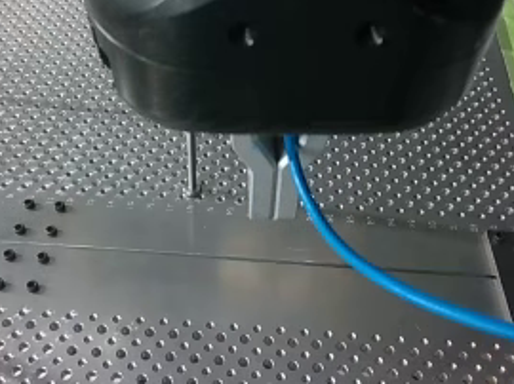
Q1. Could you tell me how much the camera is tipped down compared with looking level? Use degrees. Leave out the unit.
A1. 50

